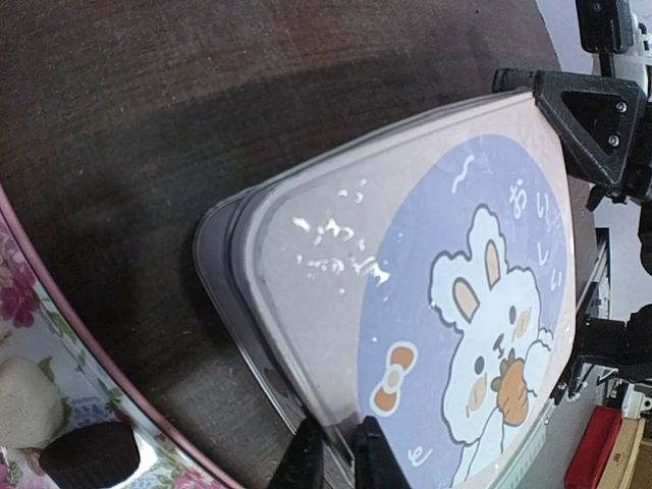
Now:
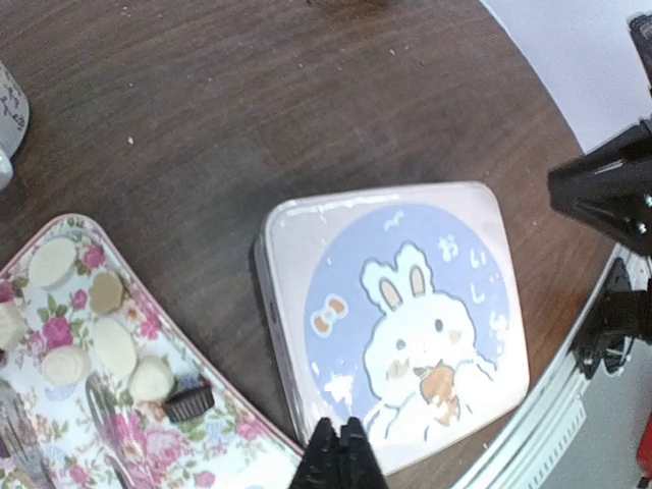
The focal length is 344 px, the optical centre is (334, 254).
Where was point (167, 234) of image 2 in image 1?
[84, 121]
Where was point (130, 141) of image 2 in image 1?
out of view
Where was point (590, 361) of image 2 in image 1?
[563, 385]
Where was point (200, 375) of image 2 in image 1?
[113, 405]
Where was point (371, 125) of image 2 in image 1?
[423, 54]
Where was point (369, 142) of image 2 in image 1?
[419, 72]
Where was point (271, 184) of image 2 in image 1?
[284, 80]
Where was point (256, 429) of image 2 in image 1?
out of view
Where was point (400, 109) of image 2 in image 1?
[454, 50]
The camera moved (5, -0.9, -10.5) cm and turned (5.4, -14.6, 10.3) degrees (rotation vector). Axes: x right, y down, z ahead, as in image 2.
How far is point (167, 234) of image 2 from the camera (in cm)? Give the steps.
Match in image 1: (84, 121)
Lens distortion: too large to triangulate
Depth ≈ 22.3 cm
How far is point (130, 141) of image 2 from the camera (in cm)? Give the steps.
Match in image 1: out of view, so can't triangulate
Depth ≈ 22.1 cm
